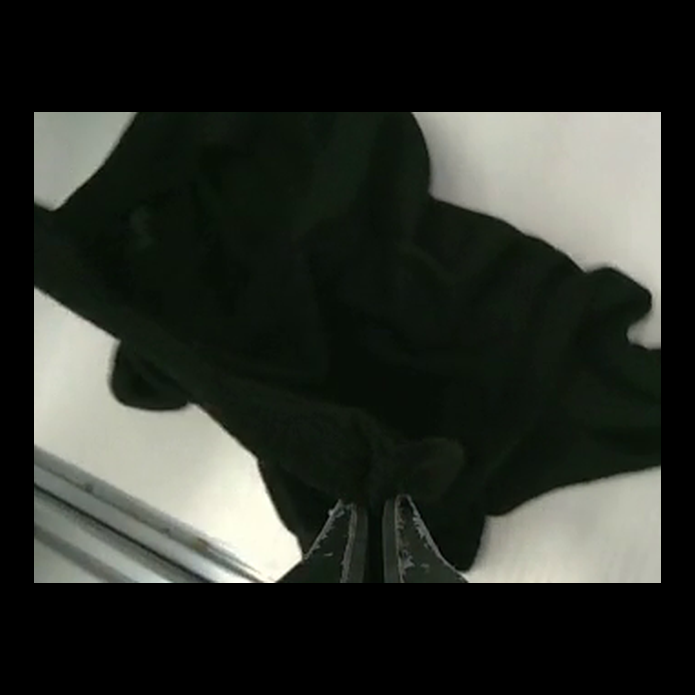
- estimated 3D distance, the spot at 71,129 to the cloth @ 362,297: 11.0 inches
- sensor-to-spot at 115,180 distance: 14.8 inches
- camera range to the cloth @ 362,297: 11.8 inches
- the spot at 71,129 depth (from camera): 18.8 inches
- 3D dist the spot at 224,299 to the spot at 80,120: 8.1 inches
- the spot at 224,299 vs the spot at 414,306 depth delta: 2.5 inches
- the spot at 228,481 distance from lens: 14.5 inches
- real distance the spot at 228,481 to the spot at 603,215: 8.8 inches
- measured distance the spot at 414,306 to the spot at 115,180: 7.1 inches
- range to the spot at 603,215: 12.6 inches
